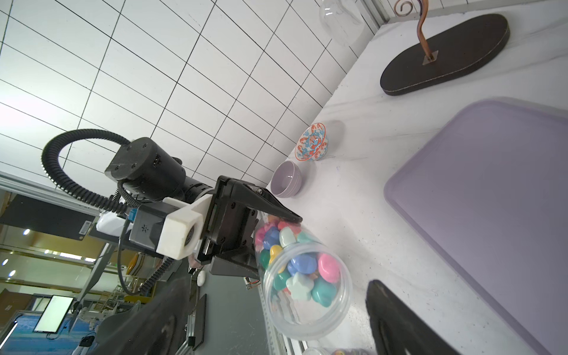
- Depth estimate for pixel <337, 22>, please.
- 0.422 m.
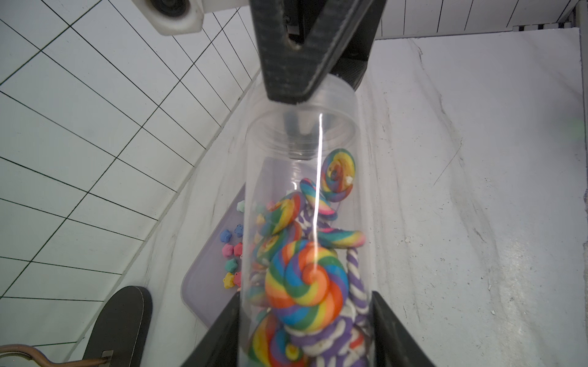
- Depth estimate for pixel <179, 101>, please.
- 0.493 m.
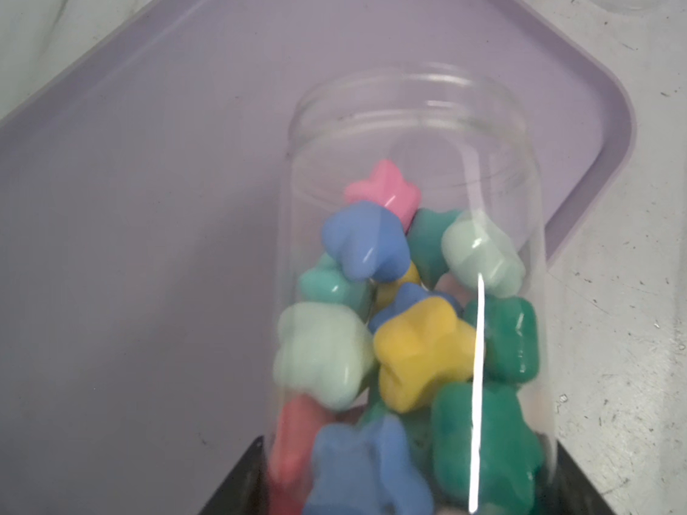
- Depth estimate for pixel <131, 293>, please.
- 0.183 m.
